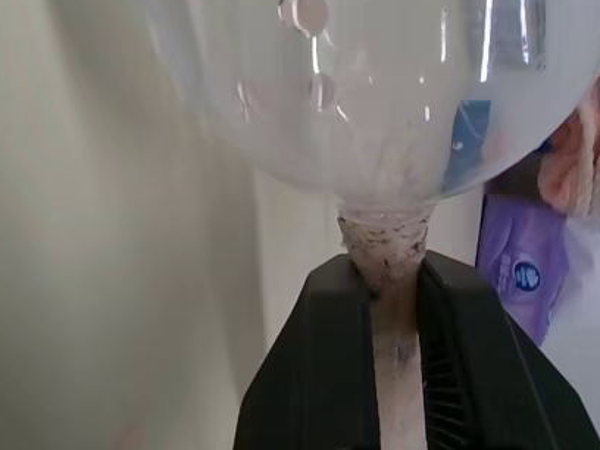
Relative to the camera, the spot at (66, 38) sits at a depth of 7 cm.
The spot at (12, 75) has a depth from the camera of 7 cm.
As the crow flies, the spot at (490, 250) to the spot at (12, 75) is 43 cm.
The z-distance from the camera to the spot at (469, 334) is 7 cm.
The vector from the spot at (66, 38) to the spot at (134, 224) has a length of 3 cm.
